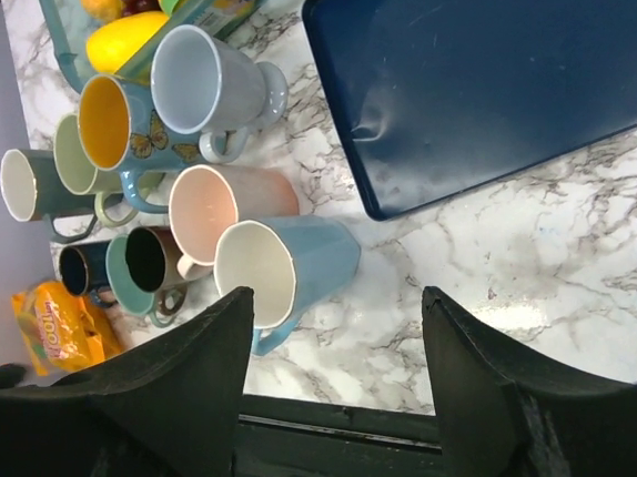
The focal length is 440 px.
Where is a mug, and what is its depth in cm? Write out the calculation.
Pixel: (296, 260)
Edges: (239, 223), (312, 305)
Apparent size = sqrt((312 - 239)^2 + (305 - 223)^2) = 110 px
True size ≈ 8.3 cm
Depth = focal length * true size / apparent size = 440 * 8.3 / 110 = 33.2 cm
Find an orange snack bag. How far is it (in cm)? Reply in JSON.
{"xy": [67, 333], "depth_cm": 58.4}
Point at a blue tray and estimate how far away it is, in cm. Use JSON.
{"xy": [466, 78], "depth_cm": 33.4}
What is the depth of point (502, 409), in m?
0.066
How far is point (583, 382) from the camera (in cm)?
6.8
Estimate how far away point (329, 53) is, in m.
0.391
